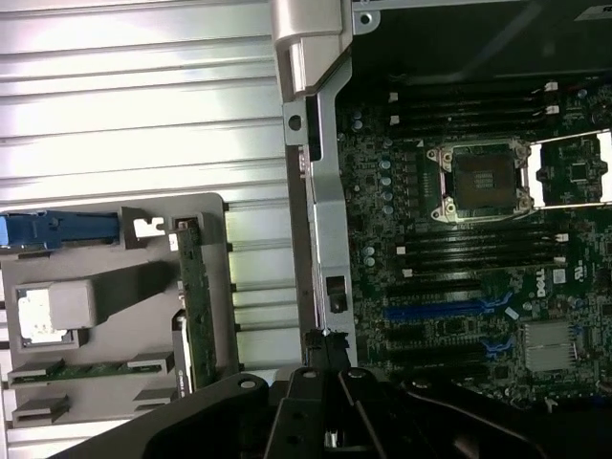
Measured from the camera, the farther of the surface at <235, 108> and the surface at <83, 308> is the surface at <235, 108>.
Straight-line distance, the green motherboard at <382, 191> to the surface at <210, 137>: 173 mm.
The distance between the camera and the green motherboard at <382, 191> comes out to 348 mm.
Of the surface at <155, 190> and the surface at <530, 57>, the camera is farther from the surface at <155, 190>.
